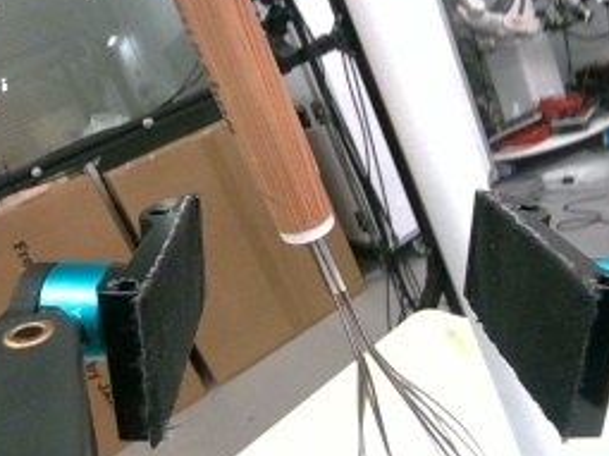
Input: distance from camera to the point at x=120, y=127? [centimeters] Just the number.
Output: 110.9
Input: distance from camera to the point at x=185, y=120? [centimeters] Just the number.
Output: 206.2
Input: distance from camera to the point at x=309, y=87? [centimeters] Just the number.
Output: 217.3
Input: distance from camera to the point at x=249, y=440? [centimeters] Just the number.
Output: 166.6
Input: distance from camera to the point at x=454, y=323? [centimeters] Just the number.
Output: 62.7
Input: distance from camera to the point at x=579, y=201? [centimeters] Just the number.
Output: 220.7
